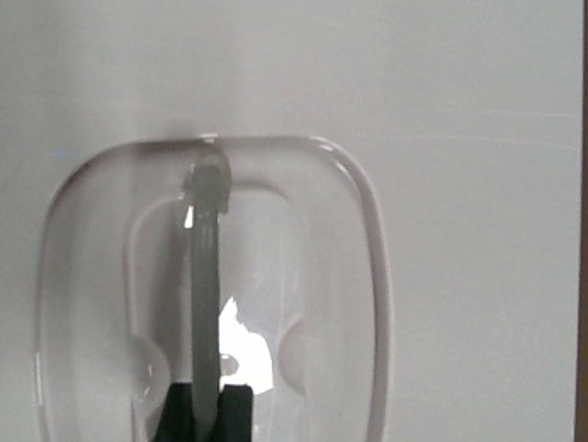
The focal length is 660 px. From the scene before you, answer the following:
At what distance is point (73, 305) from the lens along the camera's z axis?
6.78 inches

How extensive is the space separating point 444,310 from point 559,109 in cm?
7.2

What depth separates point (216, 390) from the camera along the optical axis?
15.0 cm

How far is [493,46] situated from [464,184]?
0.041 m

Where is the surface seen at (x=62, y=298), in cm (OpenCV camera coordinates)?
(-6.1, 2.0, 17.1)

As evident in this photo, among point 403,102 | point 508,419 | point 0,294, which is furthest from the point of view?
point 508,419

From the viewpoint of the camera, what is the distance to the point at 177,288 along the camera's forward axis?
7.06 inches

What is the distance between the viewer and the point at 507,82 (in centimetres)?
20.0

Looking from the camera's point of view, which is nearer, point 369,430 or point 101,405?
point 101,405

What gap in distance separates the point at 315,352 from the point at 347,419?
0.024 m

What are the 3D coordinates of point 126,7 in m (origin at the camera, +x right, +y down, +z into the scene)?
(-0.042, -0.054, 0.162)

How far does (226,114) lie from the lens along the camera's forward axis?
174 mm

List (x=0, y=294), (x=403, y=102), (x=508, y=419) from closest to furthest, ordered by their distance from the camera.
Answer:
(x=0, y=294) < (x=403, y=102) < (x=508, y=419)

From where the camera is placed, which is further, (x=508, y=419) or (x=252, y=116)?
(x=508, y=419)

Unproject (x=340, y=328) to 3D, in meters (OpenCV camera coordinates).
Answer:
(0.013, 0.032, 0.197)

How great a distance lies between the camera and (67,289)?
6.73 inches

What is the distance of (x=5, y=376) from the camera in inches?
6.63

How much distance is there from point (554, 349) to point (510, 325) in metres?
0.020

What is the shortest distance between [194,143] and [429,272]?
81mm

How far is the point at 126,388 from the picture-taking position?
7.09 inches

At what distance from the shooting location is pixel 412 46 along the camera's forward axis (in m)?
0.188

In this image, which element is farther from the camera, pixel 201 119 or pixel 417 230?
pixel 417 230

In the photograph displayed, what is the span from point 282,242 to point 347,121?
0.126 feet
